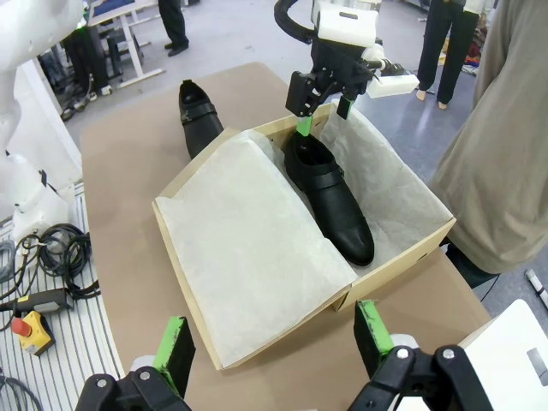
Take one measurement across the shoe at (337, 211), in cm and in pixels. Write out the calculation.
Real span ≈ 24.0 cm
Endpoints: (293, 135), (368, 263)
Apparent span = √((368 - 293)² + (263 - 135)²) = 148 px
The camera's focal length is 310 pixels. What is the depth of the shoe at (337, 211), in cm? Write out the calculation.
Distance from the camera = focal length · real span / apparent span = 310 · 24.0 / 148 = 50.3 cm
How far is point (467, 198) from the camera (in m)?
0.48
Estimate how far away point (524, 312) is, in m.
0.28
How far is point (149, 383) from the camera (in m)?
0.08
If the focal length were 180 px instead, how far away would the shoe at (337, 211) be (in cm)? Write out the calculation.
Distance from the camera = focal length · real span / apparent span = 180 · 24.0 / 148 = 29.2 cm
